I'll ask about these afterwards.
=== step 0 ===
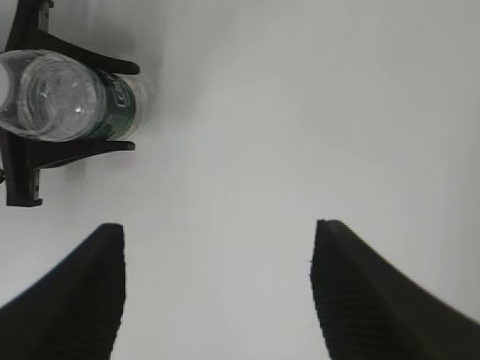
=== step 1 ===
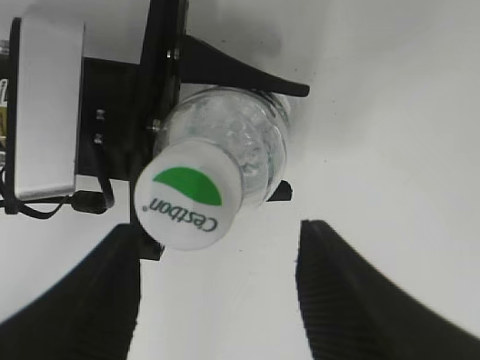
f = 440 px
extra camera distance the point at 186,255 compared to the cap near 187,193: 0.217 meters
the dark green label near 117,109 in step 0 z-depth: 0.285 meters
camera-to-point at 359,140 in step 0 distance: 0.331 meters
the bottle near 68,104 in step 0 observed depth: 0.241 meters
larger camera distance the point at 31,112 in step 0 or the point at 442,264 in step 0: the point at 442,264 in step 0
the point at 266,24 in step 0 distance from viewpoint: 0.337 meters
